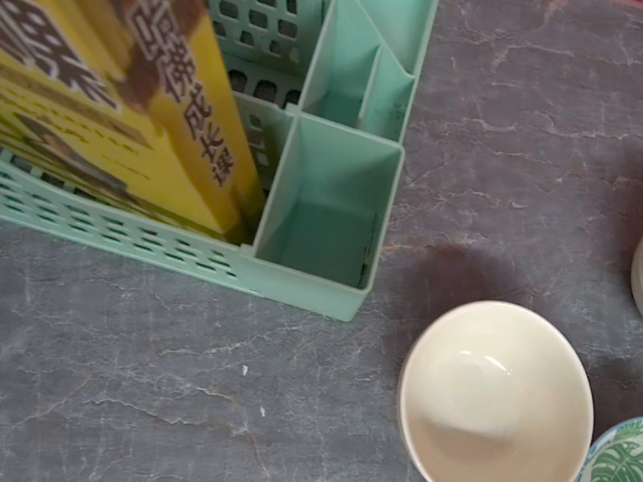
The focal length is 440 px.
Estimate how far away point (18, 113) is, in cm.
19.1
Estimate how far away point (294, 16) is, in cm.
28.8
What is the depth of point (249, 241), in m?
0.279
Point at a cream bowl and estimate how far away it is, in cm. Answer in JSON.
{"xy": [494, 404], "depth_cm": 30.4}
